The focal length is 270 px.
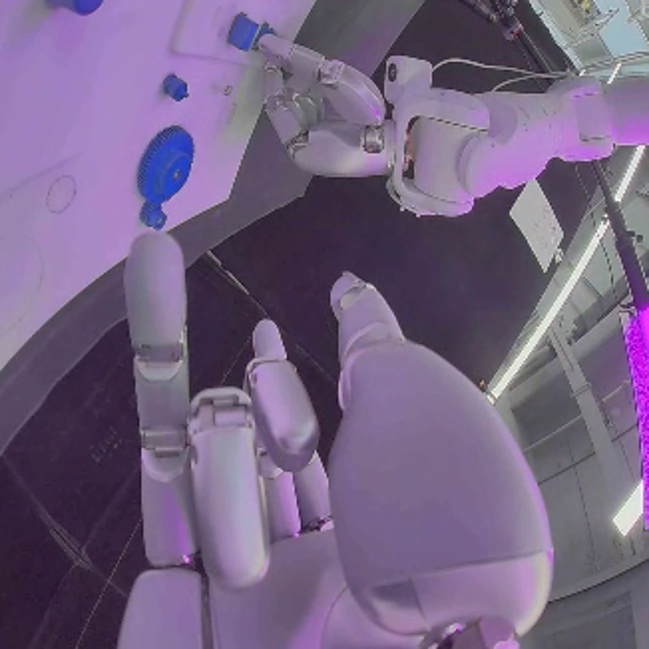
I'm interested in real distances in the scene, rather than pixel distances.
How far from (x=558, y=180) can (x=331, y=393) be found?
1251 millimetres

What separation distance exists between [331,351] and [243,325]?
341mm

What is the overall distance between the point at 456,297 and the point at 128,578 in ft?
4.32

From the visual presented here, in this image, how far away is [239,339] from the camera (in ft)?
3.06

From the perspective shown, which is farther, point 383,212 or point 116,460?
point 383,212

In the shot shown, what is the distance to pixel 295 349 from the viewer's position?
3.392 feet

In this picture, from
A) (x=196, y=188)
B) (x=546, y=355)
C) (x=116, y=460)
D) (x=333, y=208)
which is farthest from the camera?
(x=546, y=355)

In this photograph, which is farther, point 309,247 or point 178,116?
point 309,247

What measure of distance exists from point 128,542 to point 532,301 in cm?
160.9

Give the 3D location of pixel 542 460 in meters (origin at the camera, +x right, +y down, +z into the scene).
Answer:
(2.110, 1.002, 1.892)

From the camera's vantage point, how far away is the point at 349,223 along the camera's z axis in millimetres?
918

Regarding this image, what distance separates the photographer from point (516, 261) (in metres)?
0.93

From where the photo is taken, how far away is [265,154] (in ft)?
1.36

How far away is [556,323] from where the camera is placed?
194.8 cm

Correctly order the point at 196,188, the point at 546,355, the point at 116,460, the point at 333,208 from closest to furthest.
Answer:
the point at 196,188, the point at 116,460, the point at 333,208, the point at 546,355

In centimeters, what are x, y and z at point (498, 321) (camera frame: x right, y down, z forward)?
(73.4, -2.8, 98.5)

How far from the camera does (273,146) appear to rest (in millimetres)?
420

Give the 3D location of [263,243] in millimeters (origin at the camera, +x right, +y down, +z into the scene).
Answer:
(-218, -233, 942)

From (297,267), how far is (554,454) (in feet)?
8.66

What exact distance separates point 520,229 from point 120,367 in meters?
1.49

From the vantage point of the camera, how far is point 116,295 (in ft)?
0.84

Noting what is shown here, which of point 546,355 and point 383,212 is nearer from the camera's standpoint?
point 383,212

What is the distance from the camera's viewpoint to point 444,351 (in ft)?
3.33
